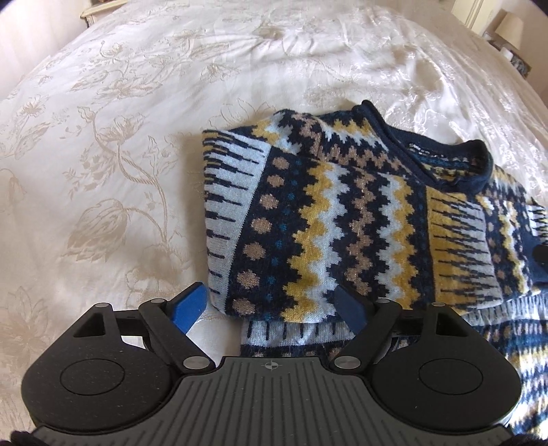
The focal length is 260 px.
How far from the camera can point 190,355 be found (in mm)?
63

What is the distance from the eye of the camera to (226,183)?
16.9 cm

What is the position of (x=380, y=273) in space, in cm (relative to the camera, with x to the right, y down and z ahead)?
(7.3, 3.0, 15.7)

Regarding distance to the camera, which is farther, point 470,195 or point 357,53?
point 357,53

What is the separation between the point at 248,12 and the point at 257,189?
1.428 feet

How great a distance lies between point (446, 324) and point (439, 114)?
31.1 cm

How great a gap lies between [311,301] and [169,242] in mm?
100

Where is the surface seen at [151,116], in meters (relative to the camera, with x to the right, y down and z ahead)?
(-0.115, -0.107, 0.209)

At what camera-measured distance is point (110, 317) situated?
0.08 meters

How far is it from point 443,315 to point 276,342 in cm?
9.5

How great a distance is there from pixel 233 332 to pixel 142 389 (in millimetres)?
101

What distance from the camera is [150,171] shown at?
0.18 m

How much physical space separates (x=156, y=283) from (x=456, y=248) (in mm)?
228

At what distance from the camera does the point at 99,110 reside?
209mm

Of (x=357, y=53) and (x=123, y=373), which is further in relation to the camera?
(x=357, y=53)

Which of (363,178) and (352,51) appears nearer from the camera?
(363,178)

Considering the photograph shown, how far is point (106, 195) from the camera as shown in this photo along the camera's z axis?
17.0 cm

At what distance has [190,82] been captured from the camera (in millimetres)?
235

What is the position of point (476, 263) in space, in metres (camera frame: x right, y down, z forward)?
(0.177, 0.031, 0.163)

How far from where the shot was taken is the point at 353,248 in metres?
0.16

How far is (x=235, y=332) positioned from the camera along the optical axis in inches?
5.66

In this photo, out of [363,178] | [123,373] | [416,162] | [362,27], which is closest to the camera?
[123,373]

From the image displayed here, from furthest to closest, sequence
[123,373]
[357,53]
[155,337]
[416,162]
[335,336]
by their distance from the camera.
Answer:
[357,53]
[416,162]
[335,336]
[155,337]
[123,373]
